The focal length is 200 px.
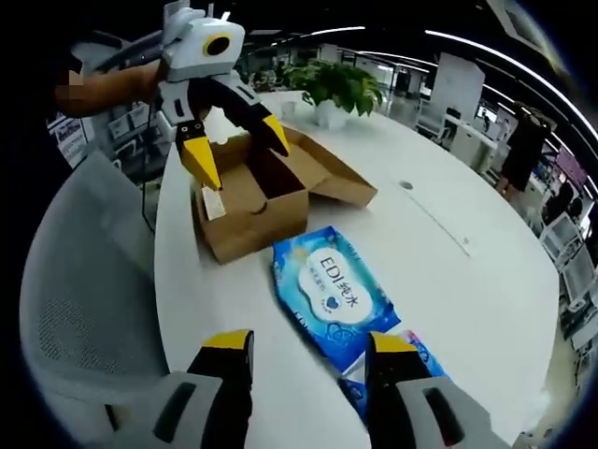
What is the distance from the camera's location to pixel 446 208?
42.3 cm

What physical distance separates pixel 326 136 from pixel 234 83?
21.93 inches

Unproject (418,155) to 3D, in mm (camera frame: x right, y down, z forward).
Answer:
(425, -325, 627)

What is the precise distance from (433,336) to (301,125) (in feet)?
2.658

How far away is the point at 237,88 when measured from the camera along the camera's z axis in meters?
0.158

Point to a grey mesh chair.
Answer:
(84, 299)

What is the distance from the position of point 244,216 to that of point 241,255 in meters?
0.078

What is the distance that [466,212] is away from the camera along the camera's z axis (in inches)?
16.66

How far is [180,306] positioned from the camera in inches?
9.33

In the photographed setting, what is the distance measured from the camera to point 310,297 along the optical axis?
0.232m

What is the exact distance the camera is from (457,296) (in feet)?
0.870

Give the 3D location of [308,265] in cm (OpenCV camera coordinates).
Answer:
(0.2, 3.3, 26.0)

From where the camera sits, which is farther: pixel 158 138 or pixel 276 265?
pixel 158 138

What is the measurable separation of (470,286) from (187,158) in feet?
1.511

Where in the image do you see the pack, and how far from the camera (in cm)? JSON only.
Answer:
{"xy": [327, 292], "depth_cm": 23.6}

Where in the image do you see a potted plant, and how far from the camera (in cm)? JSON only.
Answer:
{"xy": [332, 86], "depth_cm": 53.9}

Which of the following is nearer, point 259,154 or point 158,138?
point 259,154

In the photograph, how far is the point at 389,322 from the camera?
206 millimetres

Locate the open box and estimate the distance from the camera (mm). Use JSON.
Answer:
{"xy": [252, 201], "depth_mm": 382}

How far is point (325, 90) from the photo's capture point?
0.535 meters

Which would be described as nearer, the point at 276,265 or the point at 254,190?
the point at 276,265
